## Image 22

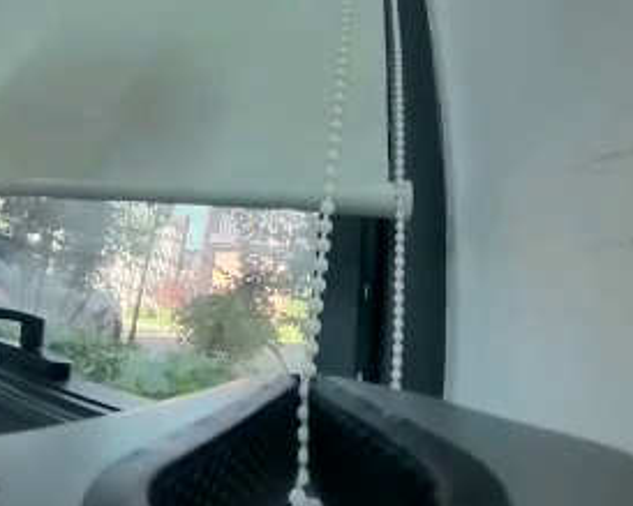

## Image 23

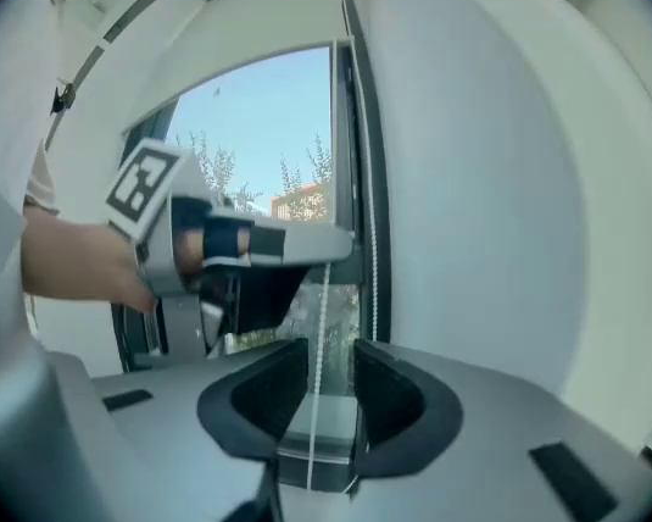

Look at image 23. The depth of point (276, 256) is 11 centimetres.
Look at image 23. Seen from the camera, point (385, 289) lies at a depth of 24 centimetres.
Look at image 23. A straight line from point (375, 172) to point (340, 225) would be 10 centimetres long.
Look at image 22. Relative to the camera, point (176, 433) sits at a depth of 7 centimetres.
